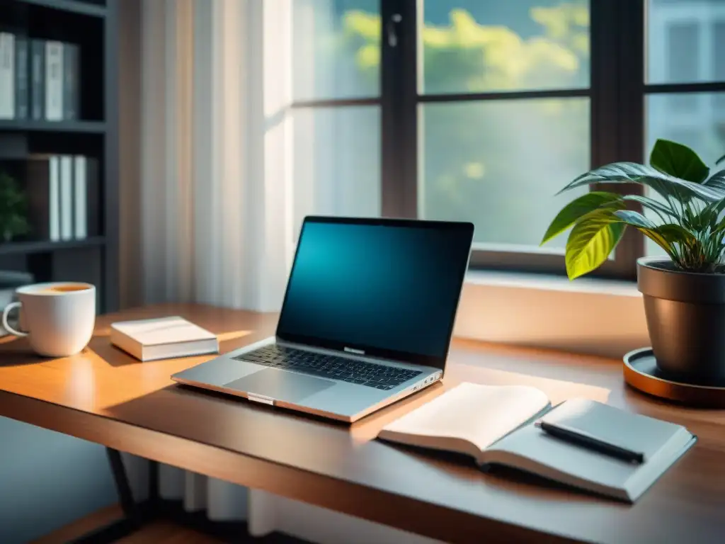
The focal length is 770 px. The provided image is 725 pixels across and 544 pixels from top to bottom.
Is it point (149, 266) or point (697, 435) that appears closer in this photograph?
point (697, 435)

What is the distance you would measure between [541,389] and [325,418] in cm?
37

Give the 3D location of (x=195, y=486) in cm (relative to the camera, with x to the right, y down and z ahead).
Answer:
(-43, 56, 200)

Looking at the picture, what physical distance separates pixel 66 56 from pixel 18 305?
0.74 meters

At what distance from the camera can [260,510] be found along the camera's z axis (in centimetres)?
187

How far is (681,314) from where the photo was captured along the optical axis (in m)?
1.15

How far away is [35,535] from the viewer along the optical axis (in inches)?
73.6

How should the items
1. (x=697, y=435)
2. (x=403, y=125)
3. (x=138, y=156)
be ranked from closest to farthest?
(x=697, y=435)
(x=403, y=125)
(x=138, y=156)

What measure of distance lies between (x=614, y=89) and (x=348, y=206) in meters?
0.72

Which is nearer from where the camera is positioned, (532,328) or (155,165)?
(532,328)

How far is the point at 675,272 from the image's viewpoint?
114 cm

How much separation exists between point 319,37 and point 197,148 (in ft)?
1.36

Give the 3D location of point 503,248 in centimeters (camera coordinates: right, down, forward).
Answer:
(33, -5, 183)

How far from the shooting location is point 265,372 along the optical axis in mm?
1235

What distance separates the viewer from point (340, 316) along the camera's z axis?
4.56ft

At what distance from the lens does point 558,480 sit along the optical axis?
0.84m

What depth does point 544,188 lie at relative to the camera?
1.84 meters

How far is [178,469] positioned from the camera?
80.4 inches

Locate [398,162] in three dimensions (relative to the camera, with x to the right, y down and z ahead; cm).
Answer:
(9, -27, 189)

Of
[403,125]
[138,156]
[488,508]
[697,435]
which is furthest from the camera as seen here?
[138,156]

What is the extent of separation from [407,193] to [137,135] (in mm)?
836

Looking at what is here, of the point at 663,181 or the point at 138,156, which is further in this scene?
the point at 138,156

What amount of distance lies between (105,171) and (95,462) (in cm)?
76
